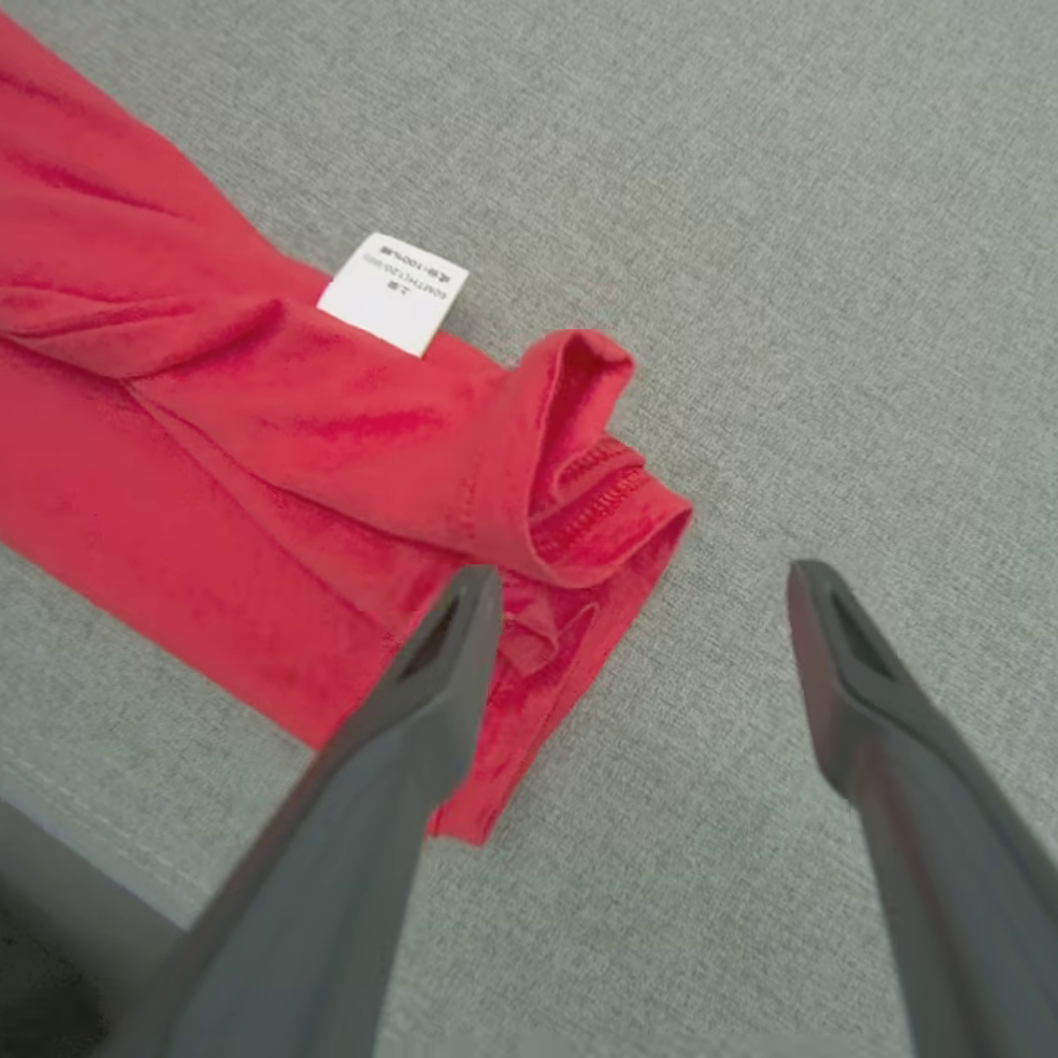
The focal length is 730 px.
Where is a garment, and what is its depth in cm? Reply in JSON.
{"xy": [43, 293], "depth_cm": 16.5}
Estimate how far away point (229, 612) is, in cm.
17.8
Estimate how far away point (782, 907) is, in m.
0.177
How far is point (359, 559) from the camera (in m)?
0.167
